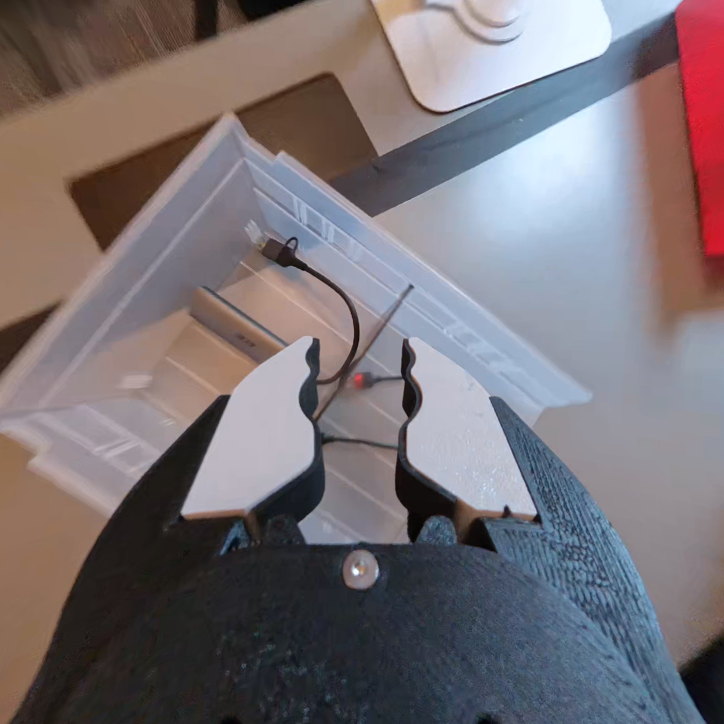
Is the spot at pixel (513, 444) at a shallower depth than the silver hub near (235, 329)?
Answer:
Yep
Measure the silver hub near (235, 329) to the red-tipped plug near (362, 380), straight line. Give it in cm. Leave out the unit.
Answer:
11.5
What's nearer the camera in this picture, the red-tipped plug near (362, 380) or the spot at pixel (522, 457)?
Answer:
spot at pixel (522, 457)
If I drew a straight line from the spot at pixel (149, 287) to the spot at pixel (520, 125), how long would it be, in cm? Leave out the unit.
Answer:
36.6
